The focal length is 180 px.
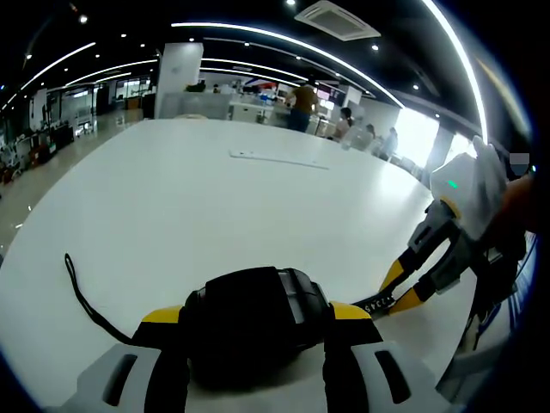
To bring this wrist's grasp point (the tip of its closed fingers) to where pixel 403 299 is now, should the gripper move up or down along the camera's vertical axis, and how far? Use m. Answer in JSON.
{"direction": "down", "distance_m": 0.034}

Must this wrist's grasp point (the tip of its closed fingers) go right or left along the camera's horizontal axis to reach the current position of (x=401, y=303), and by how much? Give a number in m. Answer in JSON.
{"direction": "right", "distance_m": 0.151}

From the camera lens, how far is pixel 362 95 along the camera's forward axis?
15.702ft

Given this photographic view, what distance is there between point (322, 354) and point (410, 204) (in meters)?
0.662

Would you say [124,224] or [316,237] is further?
[316,237]

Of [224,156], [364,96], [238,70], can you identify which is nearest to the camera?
[224,156]

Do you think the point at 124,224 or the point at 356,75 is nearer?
the point at 124,224

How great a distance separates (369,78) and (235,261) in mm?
5609

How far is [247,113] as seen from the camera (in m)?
2.700

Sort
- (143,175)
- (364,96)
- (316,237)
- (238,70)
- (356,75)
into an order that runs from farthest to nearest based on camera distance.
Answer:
1. (364,96)
2. (238,70)
3. (356,75)
4. (143,175)
5. (316,237)

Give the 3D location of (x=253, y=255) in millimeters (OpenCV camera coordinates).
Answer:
(-12, 43, 203)

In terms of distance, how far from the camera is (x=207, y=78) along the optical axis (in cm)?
425.9

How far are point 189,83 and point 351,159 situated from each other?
201.68 inches

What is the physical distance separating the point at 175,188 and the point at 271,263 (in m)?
0.196

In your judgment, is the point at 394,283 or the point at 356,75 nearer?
the point at 394,283

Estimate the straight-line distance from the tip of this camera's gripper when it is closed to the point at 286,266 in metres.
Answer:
0.087

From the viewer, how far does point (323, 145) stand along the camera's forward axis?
84.6 centimetres

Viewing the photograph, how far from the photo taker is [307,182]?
1.310 feet

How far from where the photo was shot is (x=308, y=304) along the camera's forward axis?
82mm

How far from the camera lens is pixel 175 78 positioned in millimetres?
3480

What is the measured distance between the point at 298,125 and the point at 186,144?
2.698 metres

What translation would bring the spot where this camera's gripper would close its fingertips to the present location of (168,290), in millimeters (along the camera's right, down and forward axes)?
(-93, 9, 27)

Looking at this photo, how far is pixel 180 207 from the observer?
23.8 cm

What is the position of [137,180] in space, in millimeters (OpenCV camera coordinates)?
(-229, -67, 268)

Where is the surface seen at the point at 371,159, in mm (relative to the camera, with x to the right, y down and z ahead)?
(725, -389, 1036)

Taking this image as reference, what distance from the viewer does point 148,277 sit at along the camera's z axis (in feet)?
0.478

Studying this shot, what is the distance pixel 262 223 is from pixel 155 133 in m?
0.546
